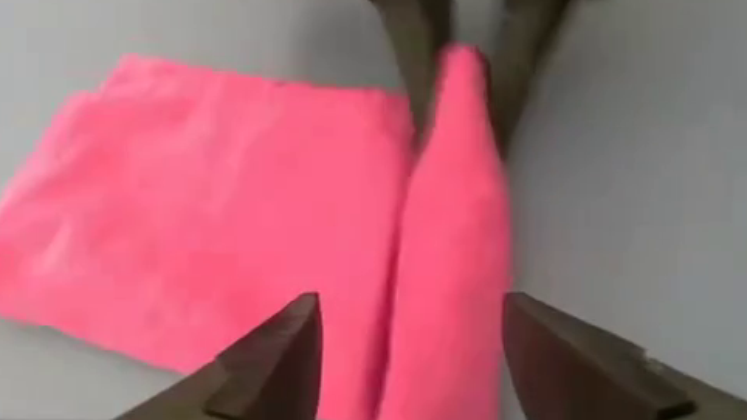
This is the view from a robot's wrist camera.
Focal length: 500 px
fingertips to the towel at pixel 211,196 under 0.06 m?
Nope.
